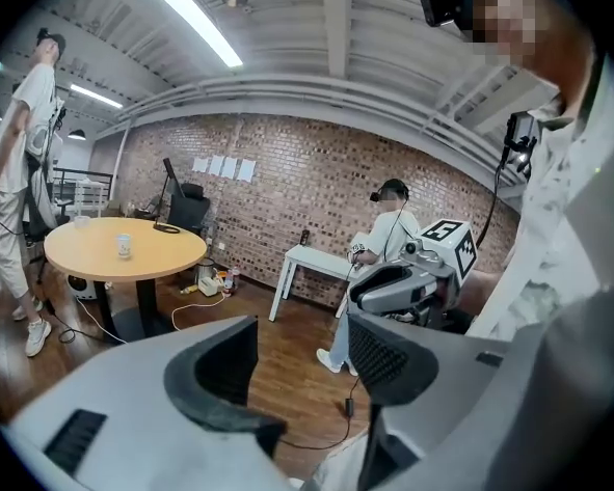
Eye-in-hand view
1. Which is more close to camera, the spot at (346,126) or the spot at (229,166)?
spot at (346,126)
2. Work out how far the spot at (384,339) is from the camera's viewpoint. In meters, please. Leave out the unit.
0.06
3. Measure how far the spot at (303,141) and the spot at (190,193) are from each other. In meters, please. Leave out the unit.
1.53
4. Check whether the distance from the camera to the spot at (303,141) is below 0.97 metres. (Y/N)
N
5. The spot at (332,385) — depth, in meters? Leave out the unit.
0.98
